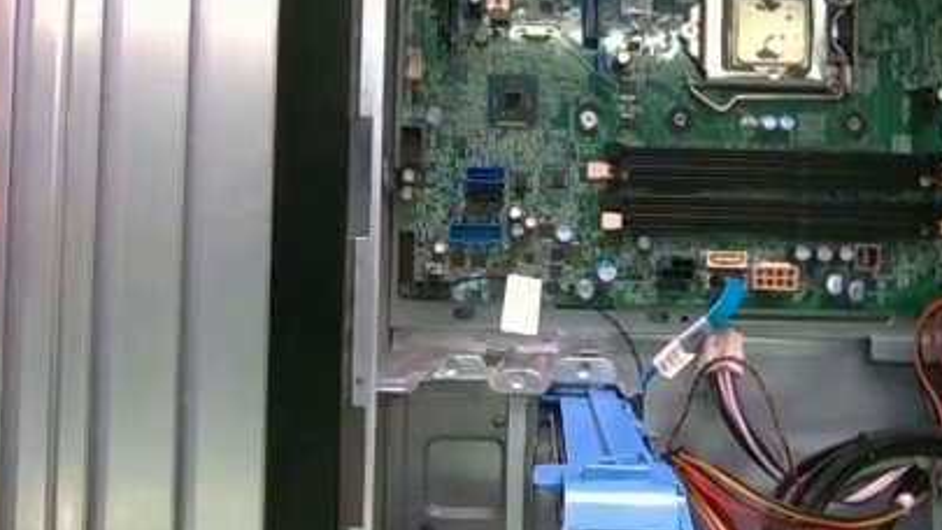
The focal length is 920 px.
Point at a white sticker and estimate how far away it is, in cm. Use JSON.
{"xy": [522, 289], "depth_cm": 34.8}
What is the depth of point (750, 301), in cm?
39.9
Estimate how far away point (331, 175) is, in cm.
24.2
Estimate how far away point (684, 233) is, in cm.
39.5
